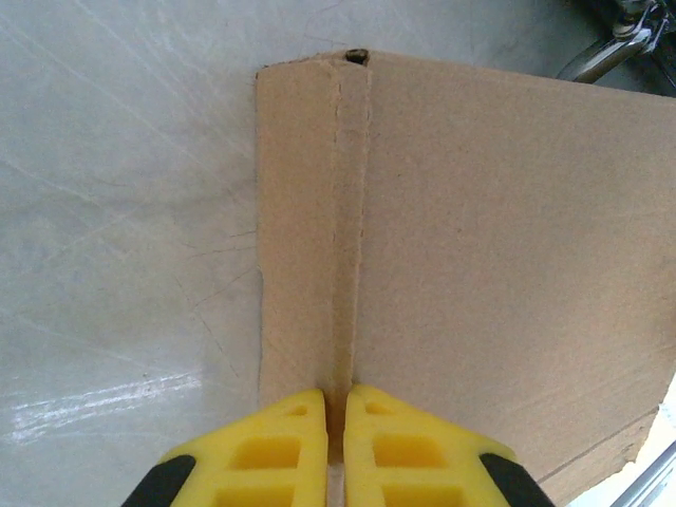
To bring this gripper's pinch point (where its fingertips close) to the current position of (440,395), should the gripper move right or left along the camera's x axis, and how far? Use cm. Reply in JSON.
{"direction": "right", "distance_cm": 3.3}

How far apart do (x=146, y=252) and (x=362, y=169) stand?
54mm

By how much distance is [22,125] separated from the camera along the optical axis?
0.076 metres

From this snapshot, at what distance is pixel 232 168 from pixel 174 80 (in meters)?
0.023

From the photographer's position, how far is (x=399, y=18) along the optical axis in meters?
0.116

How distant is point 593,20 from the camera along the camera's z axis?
171 millimetres

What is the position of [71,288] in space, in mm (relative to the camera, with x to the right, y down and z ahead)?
(-56, 7, 88)

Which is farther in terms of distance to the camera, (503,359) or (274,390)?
(503,359)

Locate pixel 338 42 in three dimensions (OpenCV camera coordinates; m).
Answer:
(0.002, -0.055, 0.108)

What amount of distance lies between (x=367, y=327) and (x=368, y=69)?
0.189 feet

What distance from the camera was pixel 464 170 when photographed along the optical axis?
0.098m

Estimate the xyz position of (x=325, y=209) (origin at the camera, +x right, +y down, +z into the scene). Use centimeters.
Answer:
(-0.1, -0.9, 7.9)

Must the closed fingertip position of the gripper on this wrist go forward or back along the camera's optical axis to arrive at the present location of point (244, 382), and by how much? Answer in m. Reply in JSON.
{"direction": "forward", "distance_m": 0.029}

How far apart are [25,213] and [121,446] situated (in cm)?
6.2

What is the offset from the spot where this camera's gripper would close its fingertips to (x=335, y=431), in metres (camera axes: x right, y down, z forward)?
(0.000, 0.003, -0.004)

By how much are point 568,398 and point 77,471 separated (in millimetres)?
186

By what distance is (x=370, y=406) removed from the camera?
0.267 feet

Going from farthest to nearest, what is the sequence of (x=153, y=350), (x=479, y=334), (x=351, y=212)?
1. (x=479, y=334)
2. (x=153, y=350)
3. (x=351, y=212)

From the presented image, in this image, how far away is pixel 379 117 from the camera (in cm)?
8.0

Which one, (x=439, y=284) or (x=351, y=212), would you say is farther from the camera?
(x=439, y=284)

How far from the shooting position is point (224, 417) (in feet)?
0.396

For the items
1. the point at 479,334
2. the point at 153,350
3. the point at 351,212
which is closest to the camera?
the point at 351,212

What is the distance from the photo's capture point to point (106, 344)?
9.5 centimetres

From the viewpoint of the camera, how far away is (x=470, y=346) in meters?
0.127

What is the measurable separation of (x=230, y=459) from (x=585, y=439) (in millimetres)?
218

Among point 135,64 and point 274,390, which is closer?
point 135,64

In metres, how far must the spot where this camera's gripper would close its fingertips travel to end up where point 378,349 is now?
0.020
